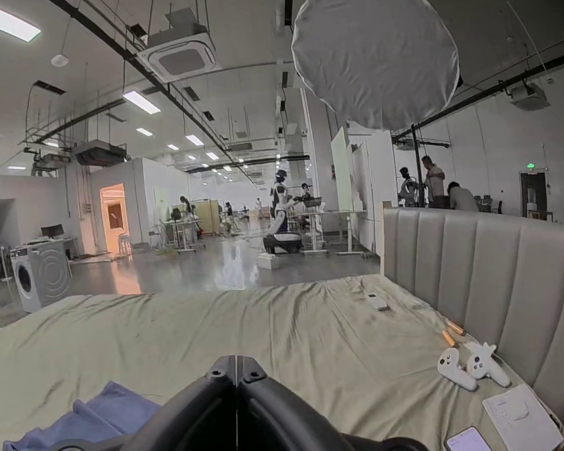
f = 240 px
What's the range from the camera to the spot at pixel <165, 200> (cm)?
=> around 745.2 cm
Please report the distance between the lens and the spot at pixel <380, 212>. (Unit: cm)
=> around 121.7 cm
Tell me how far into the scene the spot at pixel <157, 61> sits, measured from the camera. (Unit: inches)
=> around 106.0 in
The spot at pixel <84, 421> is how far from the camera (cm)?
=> around 25.6 cm
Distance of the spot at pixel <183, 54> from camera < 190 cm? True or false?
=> false
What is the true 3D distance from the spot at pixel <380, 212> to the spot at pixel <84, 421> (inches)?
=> around 55.7 in
